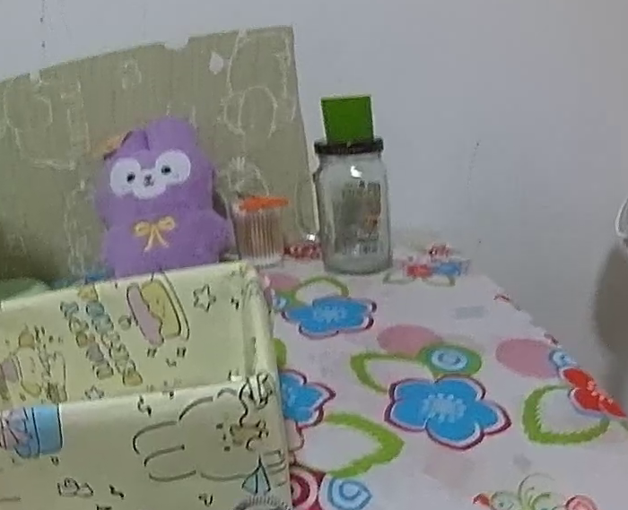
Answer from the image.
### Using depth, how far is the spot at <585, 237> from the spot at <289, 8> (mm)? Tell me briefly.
529 millimeters or so.

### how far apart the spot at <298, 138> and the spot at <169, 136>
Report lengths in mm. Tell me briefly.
It's about 162 millimeters.

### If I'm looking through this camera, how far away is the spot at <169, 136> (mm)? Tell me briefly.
Looks like 634 millimeters.

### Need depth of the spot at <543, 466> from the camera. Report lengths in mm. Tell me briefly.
About 282 millimeters from the camera.

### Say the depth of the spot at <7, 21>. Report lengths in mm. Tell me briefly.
Roughly 596 millimeters from the viewpoint.

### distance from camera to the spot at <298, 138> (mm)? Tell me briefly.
Looks like 698 millimeters.

